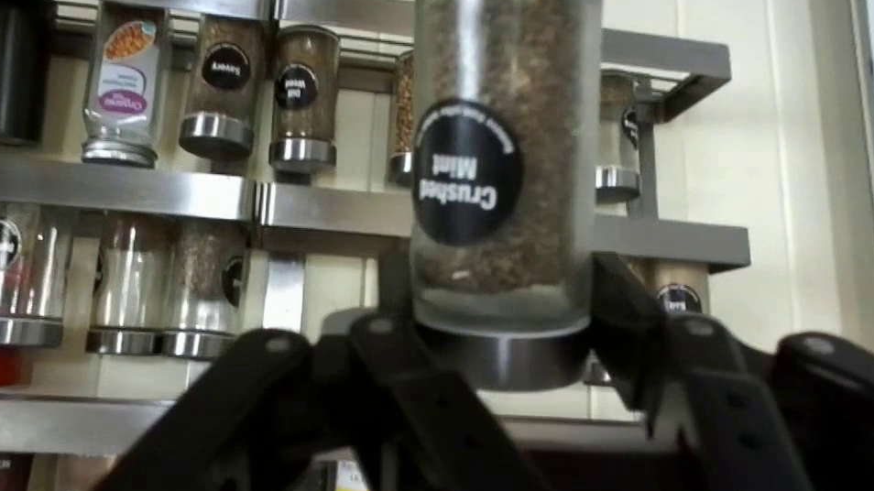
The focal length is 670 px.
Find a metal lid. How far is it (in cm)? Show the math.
Location: (299, 155)
Edges: (269, 155), (335, 155)
Apparent size = 335 − 269 = 66 px
True size ≈ 4.1 cm
Distance = focal length × true size ÷ apparent size = 670 × 4.1 ÷ 66 = 41.6 cm
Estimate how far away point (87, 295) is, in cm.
42.4
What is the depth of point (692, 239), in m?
0.411
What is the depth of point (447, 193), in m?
0.147
